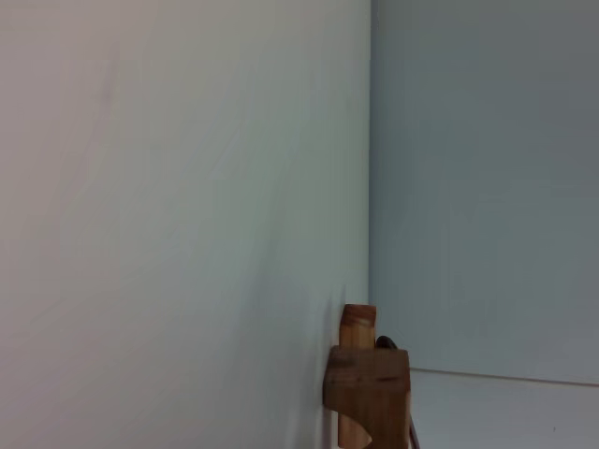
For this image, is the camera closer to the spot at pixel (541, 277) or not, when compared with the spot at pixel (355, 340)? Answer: no
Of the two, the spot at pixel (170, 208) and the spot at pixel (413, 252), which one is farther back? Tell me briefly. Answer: the spot at pixel (413, 252)
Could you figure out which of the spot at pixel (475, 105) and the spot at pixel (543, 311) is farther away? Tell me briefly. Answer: It's the spot at pixel (543, 311).
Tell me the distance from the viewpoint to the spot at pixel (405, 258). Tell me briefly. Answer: That's 0.528 metres.
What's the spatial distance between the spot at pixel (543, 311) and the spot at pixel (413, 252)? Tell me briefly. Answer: roughly 0.135 metres
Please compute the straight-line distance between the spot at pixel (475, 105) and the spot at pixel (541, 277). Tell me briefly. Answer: Approximately 0.176 metres.
